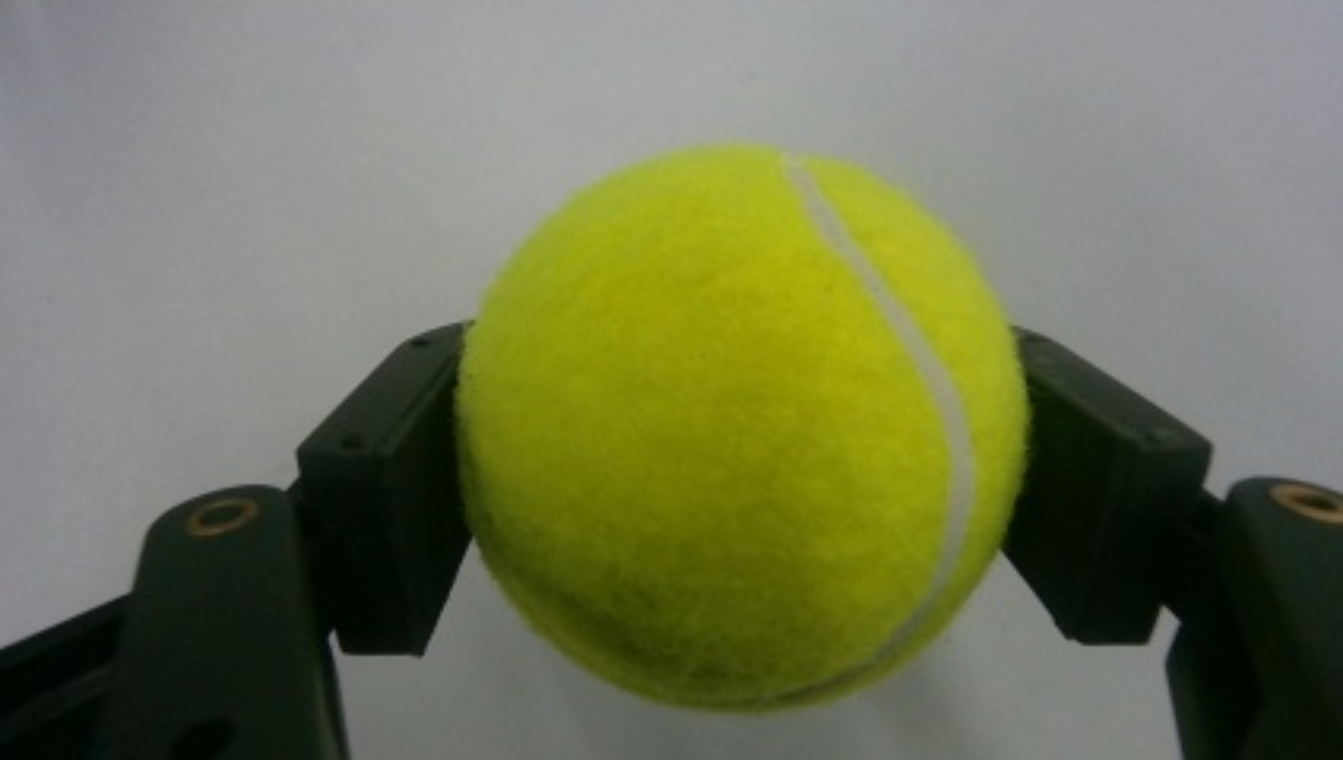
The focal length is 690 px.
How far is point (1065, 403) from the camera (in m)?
0.078
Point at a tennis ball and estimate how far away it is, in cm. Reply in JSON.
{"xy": [742, 391], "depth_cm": 6.2}
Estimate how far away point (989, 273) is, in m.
0.156
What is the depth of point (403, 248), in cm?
16.9
